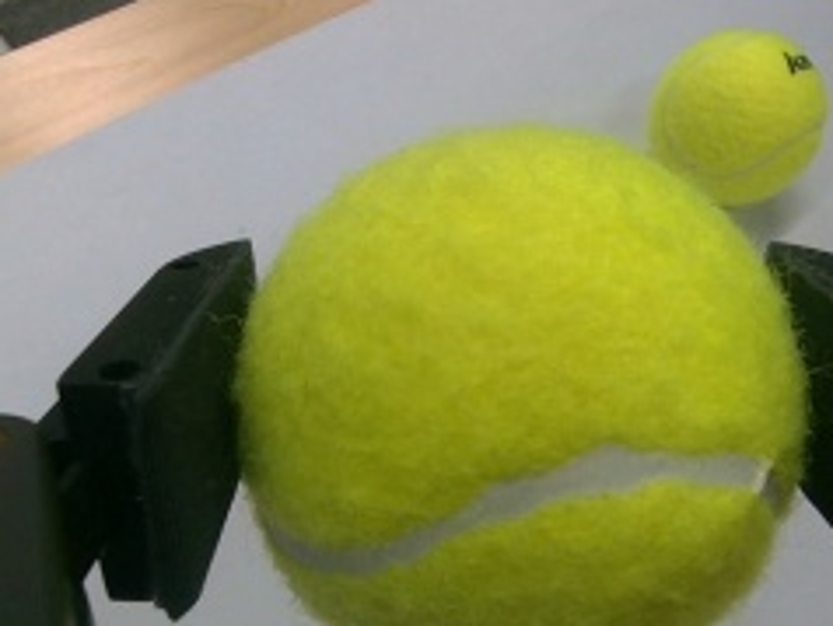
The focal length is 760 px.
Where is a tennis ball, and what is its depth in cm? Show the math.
Pixel: (740, 106)
Endpoints: (672, 61), (811, 162)
Apparent size = sqrt((811 - 672)^2 + (162 - 61)^2) = 172 px
Physical size ≈ 6.5 cm
Distance = focal length * physical size / apparent size = 760 * 6.5 / 172 = 28.7 cm
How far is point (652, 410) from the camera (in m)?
0.076
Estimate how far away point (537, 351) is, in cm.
7.5
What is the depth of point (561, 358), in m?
0.075
